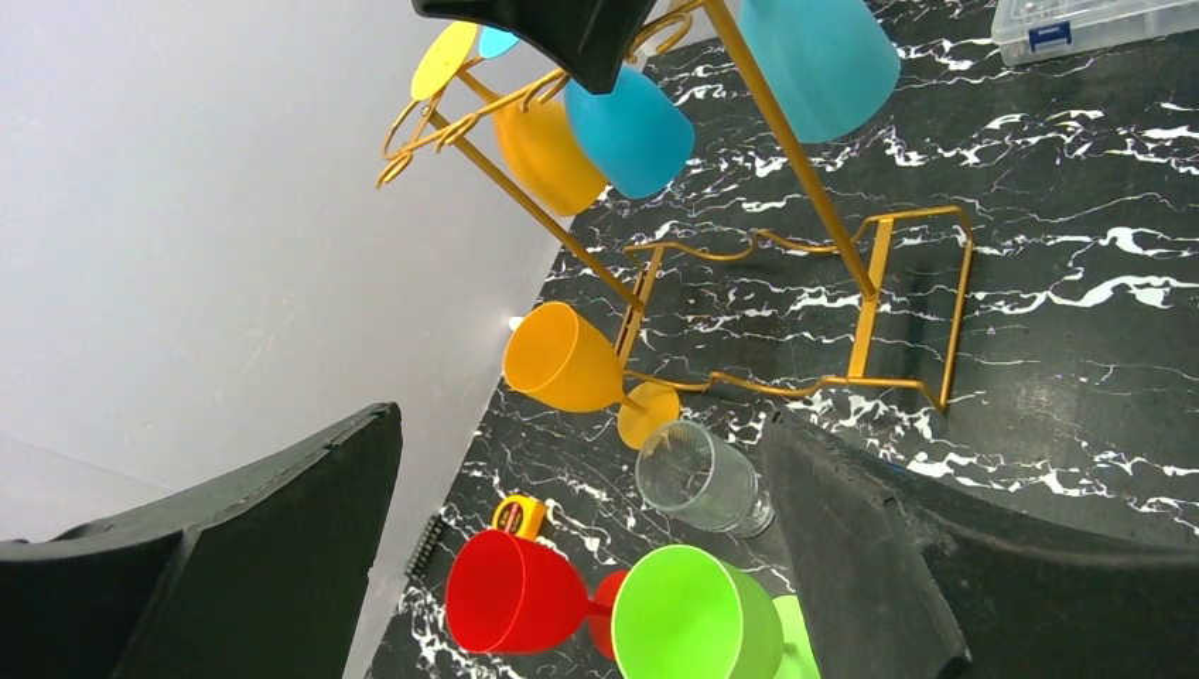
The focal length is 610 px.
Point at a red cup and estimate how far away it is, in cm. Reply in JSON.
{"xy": [530, 594], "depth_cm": 41.0}
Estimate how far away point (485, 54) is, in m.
0.417
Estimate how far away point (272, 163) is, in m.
0.611
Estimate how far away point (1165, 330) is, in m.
0.384
